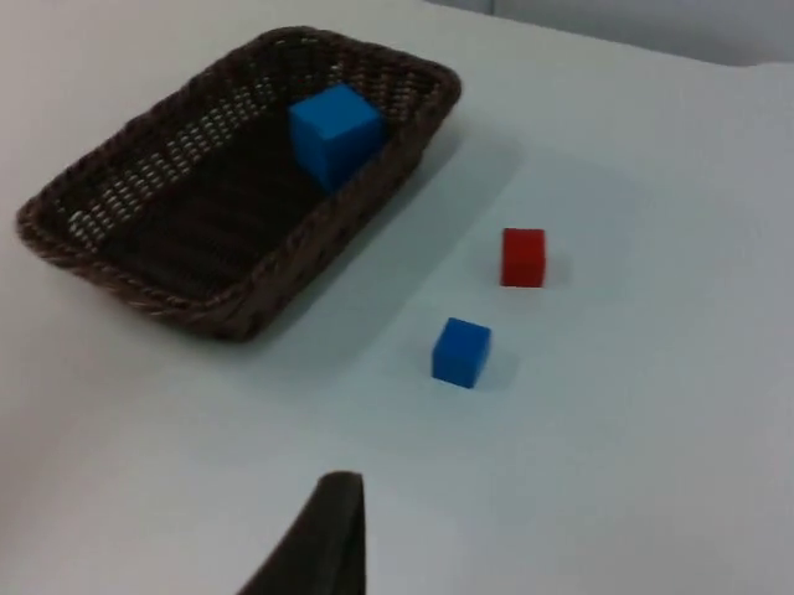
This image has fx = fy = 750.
[request] narrower than 0.017 m, the red block at (521, 257)? (Y/N)
[reply] N
[request] Would you say the basket or the blue cube is farther from the camera?
[reply] the blue cube
